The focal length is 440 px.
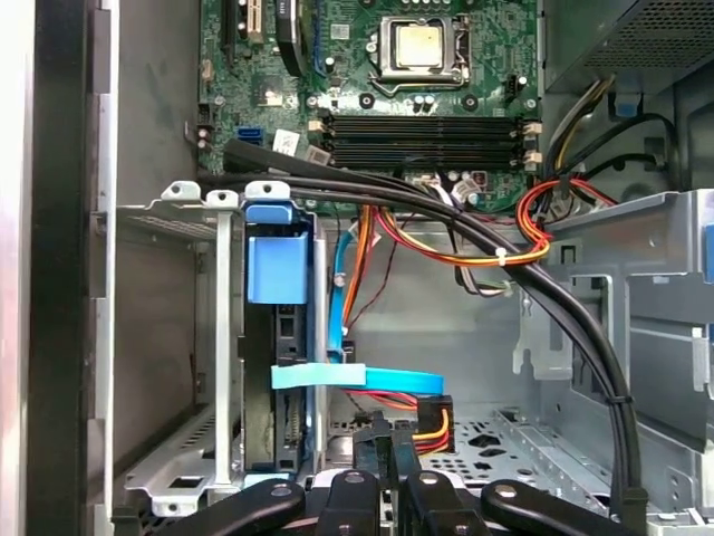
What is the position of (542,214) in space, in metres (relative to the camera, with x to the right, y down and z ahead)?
(0.128, -0.040, 0.303)

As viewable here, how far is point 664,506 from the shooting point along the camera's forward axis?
0.190 m

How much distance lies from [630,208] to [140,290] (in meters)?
0.250

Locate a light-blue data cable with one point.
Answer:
(357,379)

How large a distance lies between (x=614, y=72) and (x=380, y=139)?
163 mm

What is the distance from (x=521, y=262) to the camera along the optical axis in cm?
23.2

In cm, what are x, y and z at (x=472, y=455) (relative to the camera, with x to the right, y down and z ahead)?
(6.8, 10.7, 25.9)

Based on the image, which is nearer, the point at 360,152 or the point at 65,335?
the point at 65,335

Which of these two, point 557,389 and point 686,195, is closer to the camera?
point 686,195

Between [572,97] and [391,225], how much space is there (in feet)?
0.626

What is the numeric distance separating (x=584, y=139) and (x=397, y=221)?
0.152 m

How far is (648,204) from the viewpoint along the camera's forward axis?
0.630ft

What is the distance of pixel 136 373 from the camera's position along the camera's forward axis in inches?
8.87

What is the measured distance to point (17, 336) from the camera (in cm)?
15.3

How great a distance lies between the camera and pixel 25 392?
0.154 metres

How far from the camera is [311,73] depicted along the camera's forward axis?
31.5 cm

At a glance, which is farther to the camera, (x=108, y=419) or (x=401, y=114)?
(x=401, y=114)

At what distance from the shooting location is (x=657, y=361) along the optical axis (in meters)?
0.193
